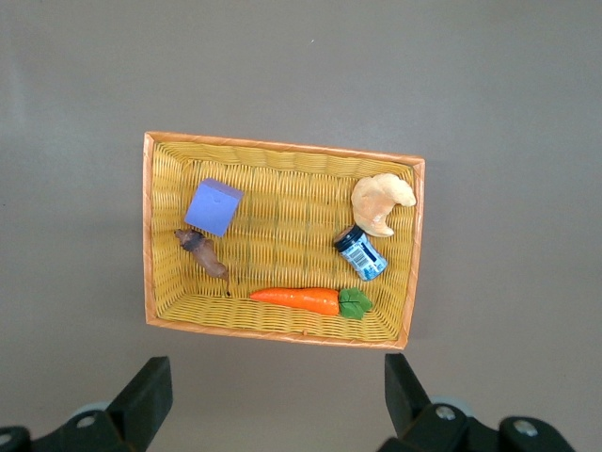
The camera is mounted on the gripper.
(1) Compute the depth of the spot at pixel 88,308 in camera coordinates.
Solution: About 598 mm.
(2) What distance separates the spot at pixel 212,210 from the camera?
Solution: About 514 mm.
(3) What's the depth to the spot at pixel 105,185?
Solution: About 574 mm.
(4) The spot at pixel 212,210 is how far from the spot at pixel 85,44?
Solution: About 325 mm.
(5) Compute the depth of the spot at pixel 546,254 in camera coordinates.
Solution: About 582 mm.
